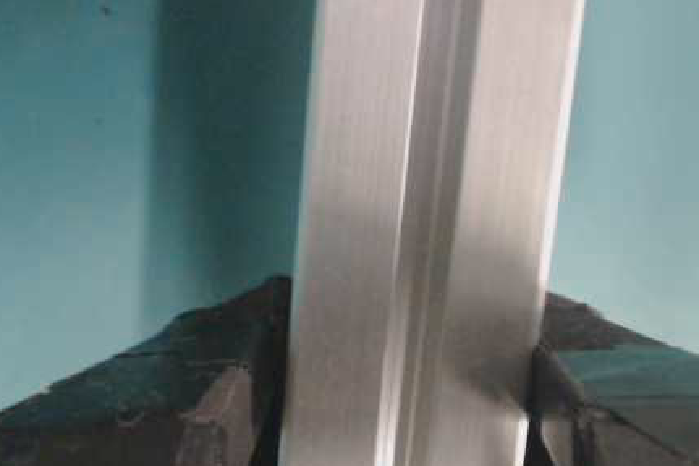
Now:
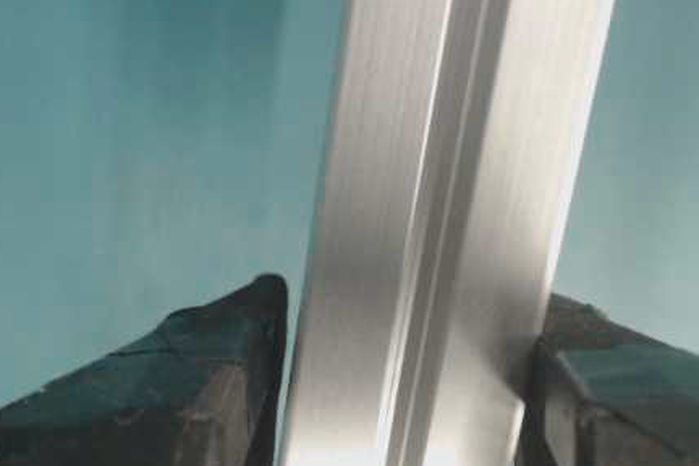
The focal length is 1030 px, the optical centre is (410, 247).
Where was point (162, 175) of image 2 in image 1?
out of view
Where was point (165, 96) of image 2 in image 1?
out of view
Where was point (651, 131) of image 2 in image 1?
[624, 258]
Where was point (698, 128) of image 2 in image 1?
[688, 248]
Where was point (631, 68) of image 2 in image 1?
[589, 174]
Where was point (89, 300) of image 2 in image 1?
out of view
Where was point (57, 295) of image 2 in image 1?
out of view
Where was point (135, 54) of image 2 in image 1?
out of view
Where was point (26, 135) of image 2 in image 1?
out of view
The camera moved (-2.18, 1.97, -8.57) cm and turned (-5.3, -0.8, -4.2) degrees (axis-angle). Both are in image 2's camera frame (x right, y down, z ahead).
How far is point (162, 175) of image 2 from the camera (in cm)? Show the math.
In image 1: out of view, so can't triangulate
Depth by eye ≈ 29.9 cm
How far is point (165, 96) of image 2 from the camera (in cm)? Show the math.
In image 1: out of view, so can't triangulate
Depth by eye ≈ 29.3 cm
